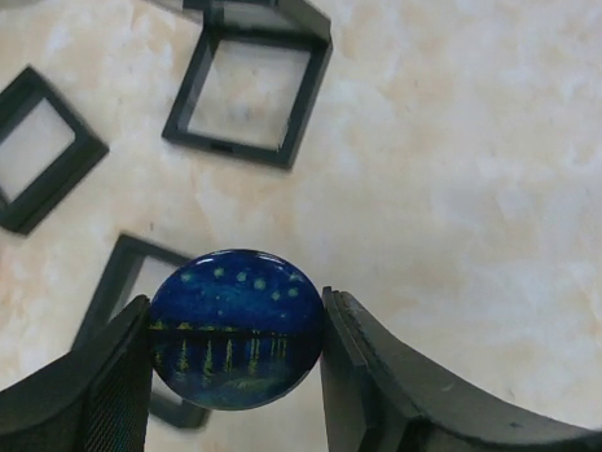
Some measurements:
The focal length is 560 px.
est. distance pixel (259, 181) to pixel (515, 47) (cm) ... 12.9
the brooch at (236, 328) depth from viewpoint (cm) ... 12.7
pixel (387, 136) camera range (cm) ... 26.1
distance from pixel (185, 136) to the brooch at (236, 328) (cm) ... 16.9
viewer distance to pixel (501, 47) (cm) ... 26.0
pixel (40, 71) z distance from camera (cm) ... 32.3
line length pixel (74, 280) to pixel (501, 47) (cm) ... 23.3
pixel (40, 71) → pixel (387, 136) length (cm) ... 21.2
